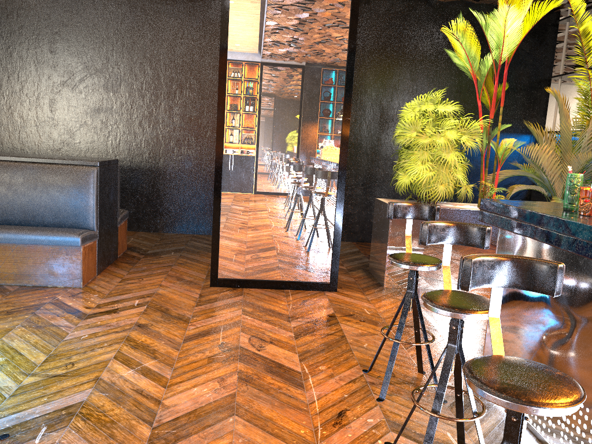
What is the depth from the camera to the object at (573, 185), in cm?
271.5
